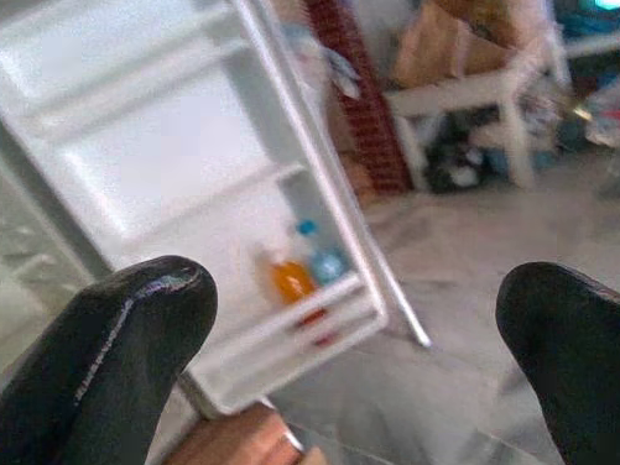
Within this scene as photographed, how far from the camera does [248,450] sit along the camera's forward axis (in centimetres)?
92.3

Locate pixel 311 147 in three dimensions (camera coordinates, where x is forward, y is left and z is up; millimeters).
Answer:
(787, -2, 131)

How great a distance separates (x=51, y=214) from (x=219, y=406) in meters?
0.42

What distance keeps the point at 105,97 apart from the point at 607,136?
4.077ft

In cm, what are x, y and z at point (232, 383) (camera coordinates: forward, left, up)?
(88.8, 13.9, -27.1)

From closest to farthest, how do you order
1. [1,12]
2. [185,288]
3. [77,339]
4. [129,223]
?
[77,339]
[185,288]
[1,12]
[129,223]

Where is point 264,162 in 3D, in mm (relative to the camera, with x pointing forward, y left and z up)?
(832, 75, 114)

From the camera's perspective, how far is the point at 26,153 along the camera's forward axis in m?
0.76

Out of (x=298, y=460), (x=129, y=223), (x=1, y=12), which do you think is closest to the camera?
(x=1, y=12)

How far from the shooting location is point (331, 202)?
0.81 meters

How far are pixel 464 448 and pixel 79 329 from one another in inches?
40.02

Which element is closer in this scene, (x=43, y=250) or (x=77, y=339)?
(x=77, y=339)

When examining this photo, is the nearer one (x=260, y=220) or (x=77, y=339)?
(x=77, y=339)

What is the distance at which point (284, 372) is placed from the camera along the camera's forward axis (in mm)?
886

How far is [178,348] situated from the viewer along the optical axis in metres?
0.09

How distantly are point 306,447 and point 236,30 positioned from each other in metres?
0.85

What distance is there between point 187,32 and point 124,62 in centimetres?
10.3

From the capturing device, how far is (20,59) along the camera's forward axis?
2.379 ft

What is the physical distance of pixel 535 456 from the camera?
34.46 inches

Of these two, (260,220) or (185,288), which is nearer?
(185,288)

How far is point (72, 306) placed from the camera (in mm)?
73

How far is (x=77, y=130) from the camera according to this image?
75.8 cm

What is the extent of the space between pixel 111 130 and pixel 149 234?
0.554 ft
